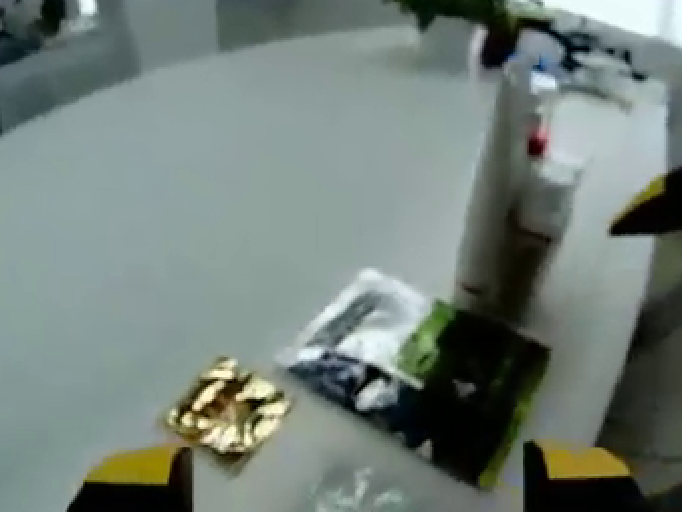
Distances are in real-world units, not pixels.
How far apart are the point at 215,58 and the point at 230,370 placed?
1.037 meters

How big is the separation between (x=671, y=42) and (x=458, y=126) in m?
1.896

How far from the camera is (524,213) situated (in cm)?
24.4

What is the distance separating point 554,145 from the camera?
1.882ft

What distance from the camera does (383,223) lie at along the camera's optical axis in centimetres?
39.9

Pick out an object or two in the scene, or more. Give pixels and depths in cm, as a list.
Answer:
- white round table (121,237): 38.5 cm
- tall white tube (496,187): 23.0 cm
- crinkled gold foil sachet (228,409): 24.3 cm

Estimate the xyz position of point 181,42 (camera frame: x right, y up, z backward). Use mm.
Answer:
(-1073, 1443, -2441)

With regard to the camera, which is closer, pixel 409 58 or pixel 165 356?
pixel 165 356

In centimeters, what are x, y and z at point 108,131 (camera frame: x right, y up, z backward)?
(-40.3, 21.8, -63.0)

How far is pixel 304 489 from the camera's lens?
0.204 meters

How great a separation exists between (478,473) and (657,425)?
1265 millimetres

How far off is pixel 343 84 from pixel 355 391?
679 mm

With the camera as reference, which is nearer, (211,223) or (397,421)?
(397,421)

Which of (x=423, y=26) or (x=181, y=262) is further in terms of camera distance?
(x=423, y=26)

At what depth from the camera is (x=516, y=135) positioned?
8.34 inches

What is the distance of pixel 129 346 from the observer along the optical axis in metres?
0.280

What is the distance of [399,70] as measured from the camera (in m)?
0.888

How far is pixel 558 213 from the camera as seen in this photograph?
23.4 cm
